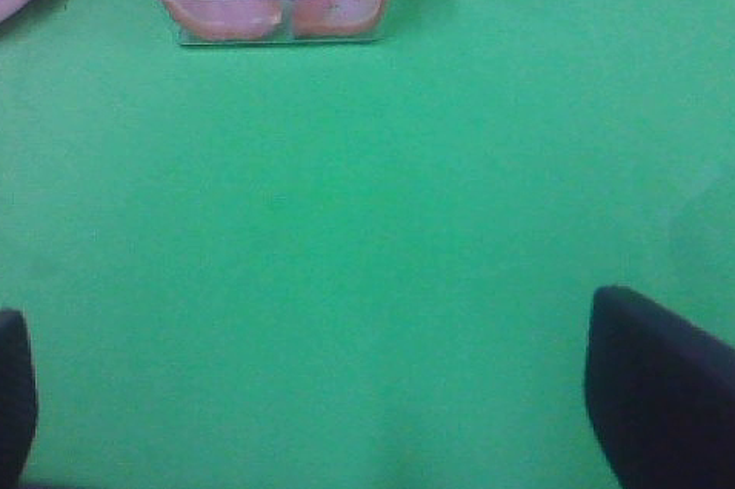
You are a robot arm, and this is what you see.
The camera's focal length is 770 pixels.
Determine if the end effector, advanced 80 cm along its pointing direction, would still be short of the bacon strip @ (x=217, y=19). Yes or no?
No.
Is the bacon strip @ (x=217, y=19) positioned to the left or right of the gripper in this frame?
left
